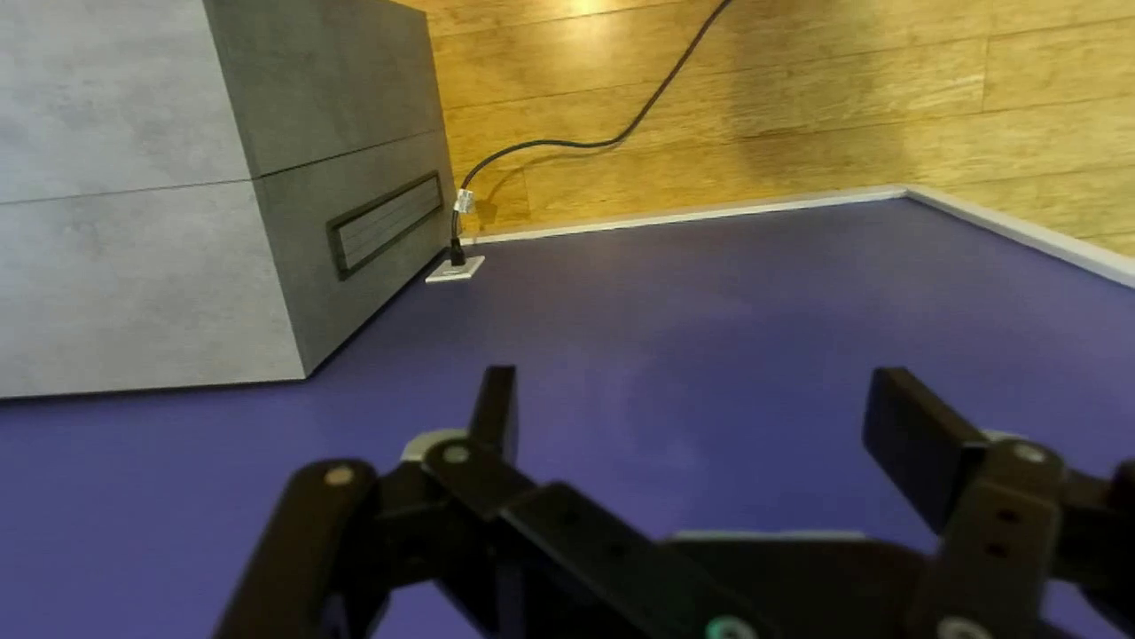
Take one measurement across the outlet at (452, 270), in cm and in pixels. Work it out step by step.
True size ≈ 8.9 cm
Edges: (429, 275), (480, 266)
Size in pixels = √((480 - 429)² + (275 - 266)²) = 52 px
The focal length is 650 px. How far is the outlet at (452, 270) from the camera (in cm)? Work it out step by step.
Distance = focal length × true size / size in pixels = 650 × 8.9 / 52 = 111.2 cm
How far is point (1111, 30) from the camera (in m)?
1.192
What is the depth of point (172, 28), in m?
0.585
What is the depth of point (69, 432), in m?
0.680
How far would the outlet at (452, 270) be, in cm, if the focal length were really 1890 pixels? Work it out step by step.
Distance = focal length × true size / size in pixels = 1890 × 8.9 / 52 = 323.5 cm
